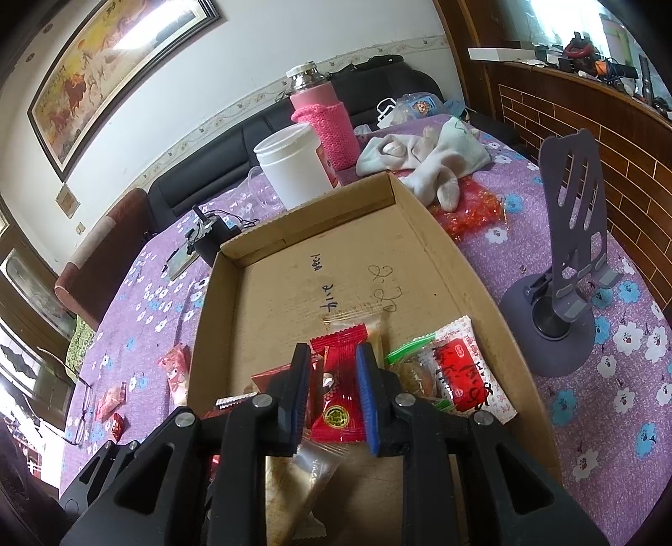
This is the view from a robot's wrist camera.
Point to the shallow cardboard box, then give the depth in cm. (303, 222), 26.4 cm
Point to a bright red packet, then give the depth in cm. (338, 399), 12.6 cm
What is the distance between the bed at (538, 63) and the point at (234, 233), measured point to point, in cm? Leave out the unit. no bed in view
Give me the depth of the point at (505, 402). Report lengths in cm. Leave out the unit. 10.2
